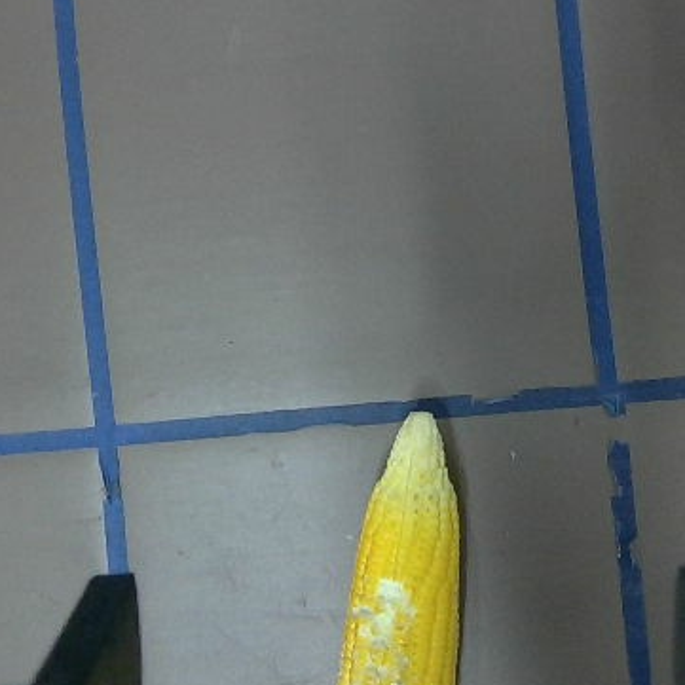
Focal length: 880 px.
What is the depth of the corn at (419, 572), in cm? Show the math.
Physical size ≈ 4.4 cm
Edges: (355, 568), (458, 575)
Apparent size = √((458 − 355)² + (575 − 568)²) = 103 px
Distance from the camera = focal length × physical size / apparent size = 880 × 4.4 / 103 = 37.6 cm
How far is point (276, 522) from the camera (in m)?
0.417
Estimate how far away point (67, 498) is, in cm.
42.7
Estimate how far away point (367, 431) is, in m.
0.413
